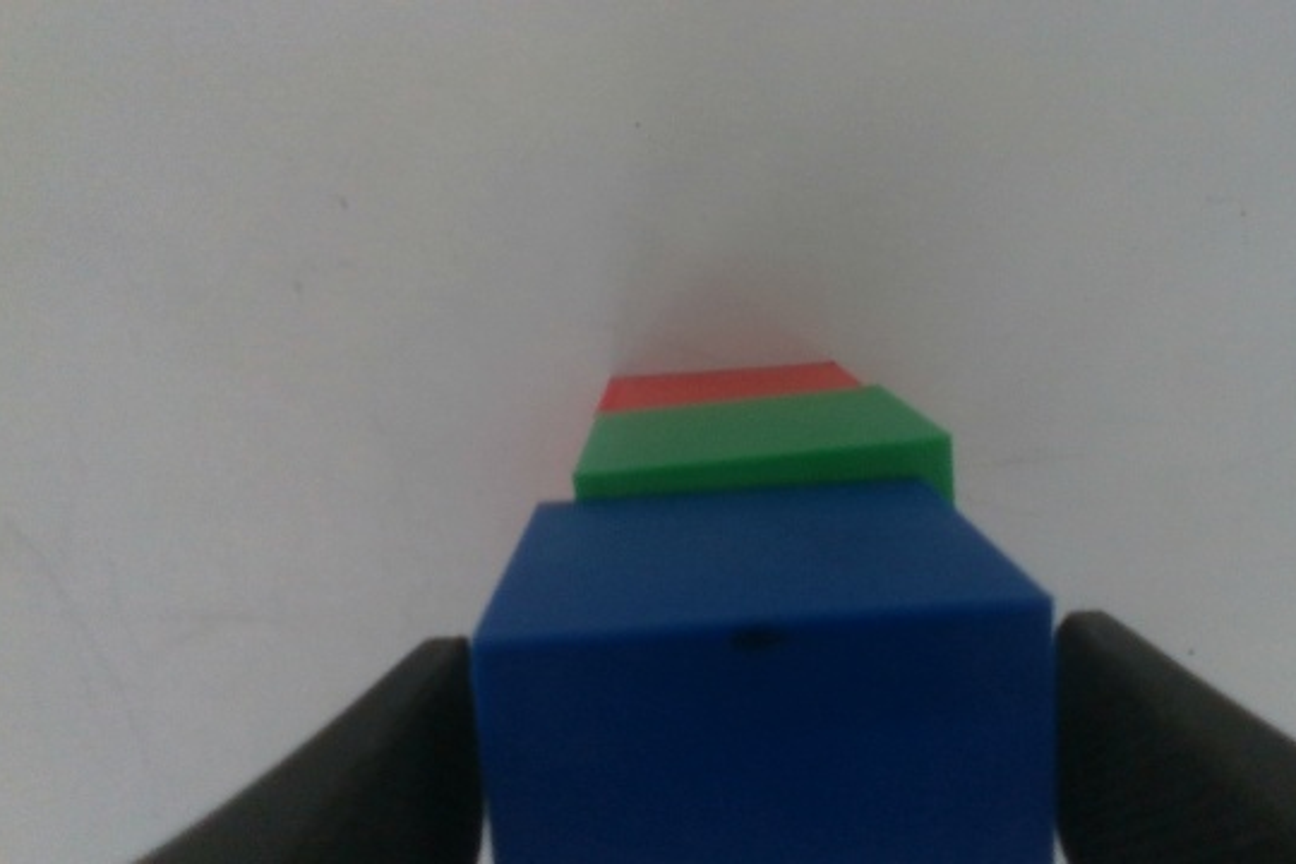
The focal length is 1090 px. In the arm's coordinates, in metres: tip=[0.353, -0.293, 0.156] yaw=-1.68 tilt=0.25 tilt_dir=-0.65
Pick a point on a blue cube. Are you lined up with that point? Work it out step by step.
Blue cube: at (762, 697)
Going straight down, the gripper lands at: (777, 715)
Error right in the picture: about -0.002 m
Error up in the picture: about 0.004 m
Picture right, in the arm's axes = (cos(yaw), sin(yaw)) = (cos(-1.68), sin(-1.68)) = (-0.109, -0.994)
Picture up, in the arm's axes = (-sin(yaw), cos(yaw)) = (0.994, -0.109)
Move = error right * picture right + error up * picture up = -0.002 * (-0.109, -0.994) + 0.004 * (0.994, -0.109) = (0.004, 0.002) m
New position = tip + move = (0.353, -0.293) + (0.004, 0.002) = (0.357, -0.291) m
Distance to move = sqrt(0.004^2 + 0.002^2) = 0.004 m
Lined up (within 0.02 m)? 0.004 < 0.02, so yes
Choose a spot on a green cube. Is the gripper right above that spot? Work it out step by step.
Green cube: at (766, 445)
Going straight down, the gripper lands at: (777, 715)
Error right in the picture: about 0.009 m
Error up in the picture: about 0.019 m
Picture right, in the arm's axes = (cos(yaw), sin(yaw)) = (cos(-1.68), sin(-1.68)) = (-0.109, -0.994)
Picture up, in the arm's axes = (-sin(yaw), cos(yaw)) = (0.994, -0.109)
Move = error right * picture right + error up * picture up = 0.009 * (-0.109, -0.994) + 0.019 * (0.994, -0.109) = (0.018, -0.011) m
New position = tip + move = (0.353, -0.293) + (0.018, -0.011) = (0.371, -0.304) m
Distance to move = sqrt(0.018^2 + (-0.011)^2) = 0.021 m
Lined up (within 0.02 m)? 0.021 >= 0.02, so no
